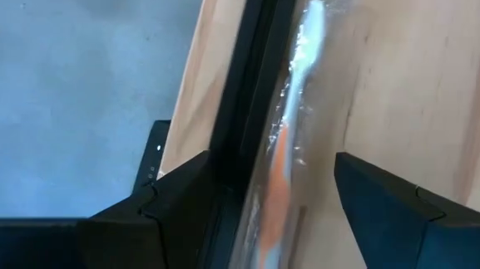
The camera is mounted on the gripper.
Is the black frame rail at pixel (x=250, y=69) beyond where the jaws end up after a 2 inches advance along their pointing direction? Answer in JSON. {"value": false}
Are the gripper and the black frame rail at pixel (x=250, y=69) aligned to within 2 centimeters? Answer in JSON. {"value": false}
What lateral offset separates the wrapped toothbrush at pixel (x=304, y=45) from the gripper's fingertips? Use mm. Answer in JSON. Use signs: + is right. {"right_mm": 13}
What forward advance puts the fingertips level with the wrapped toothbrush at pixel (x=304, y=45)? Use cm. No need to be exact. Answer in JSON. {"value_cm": 3}
